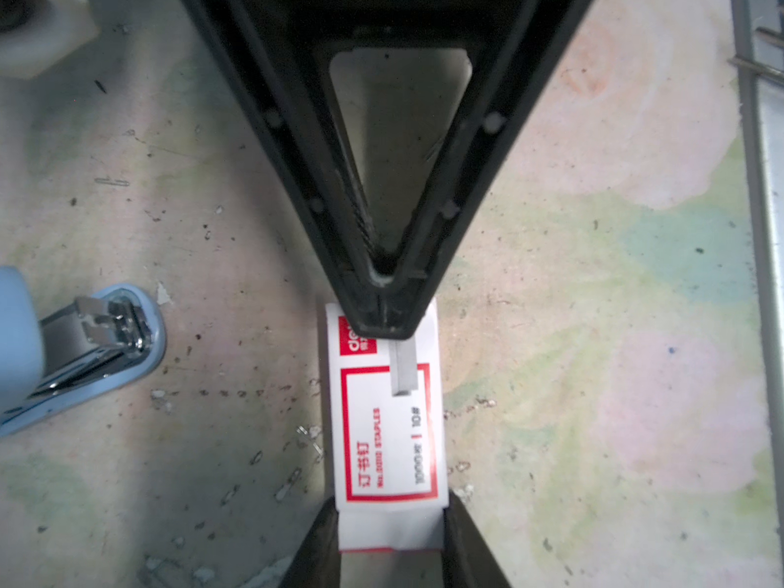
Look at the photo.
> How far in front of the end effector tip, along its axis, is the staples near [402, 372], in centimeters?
Around 1.2 cm
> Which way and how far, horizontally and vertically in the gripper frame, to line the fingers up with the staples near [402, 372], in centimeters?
0.4 cm right, 3.6 cm up
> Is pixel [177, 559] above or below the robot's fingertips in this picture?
Below
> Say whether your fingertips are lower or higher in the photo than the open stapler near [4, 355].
Lower
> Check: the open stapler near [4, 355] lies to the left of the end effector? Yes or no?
Yes
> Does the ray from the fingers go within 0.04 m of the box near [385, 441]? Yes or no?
Yes
